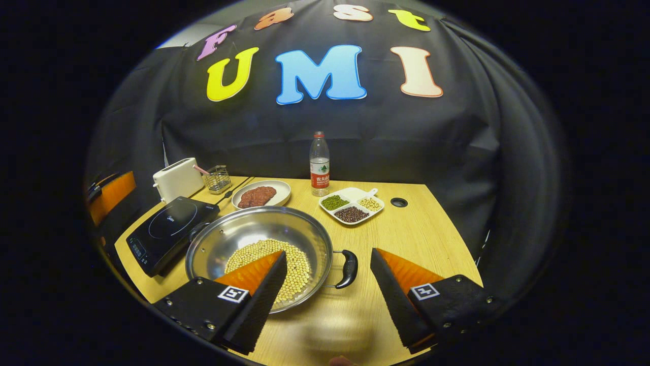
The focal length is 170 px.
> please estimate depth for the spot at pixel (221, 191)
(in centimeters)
roughly 55.0 centimeters
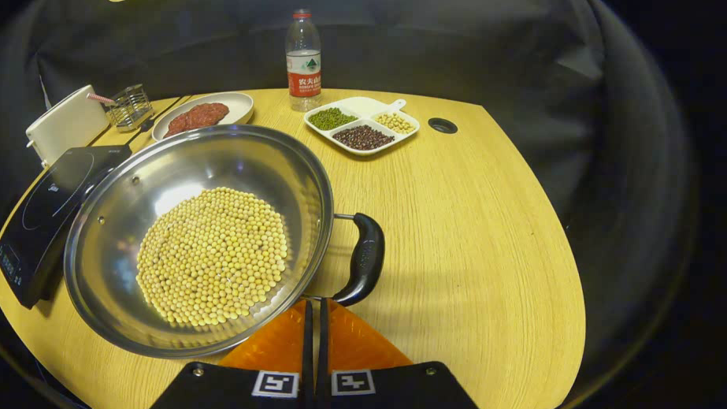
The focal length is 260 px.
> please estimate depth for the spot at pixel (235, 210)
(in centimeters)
roughly 23.9 centimeters
